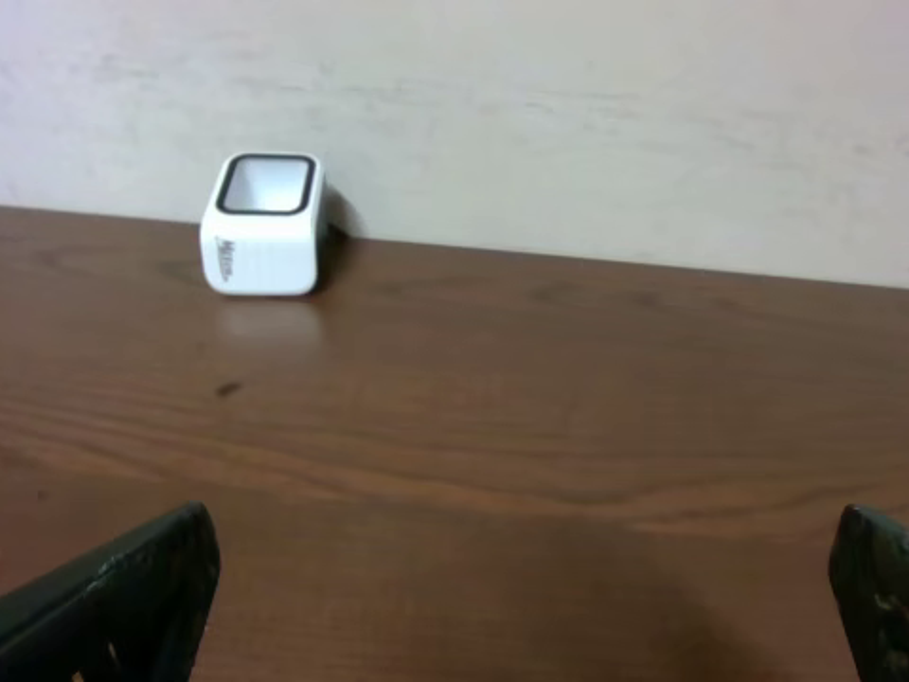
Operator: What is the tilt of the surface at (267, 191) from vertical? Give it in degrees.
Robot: ~66 deg
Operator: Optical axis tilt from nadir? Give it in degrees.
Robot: ~58 deg
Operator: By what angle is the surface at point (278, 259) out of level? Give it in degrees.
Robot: ~88 deg
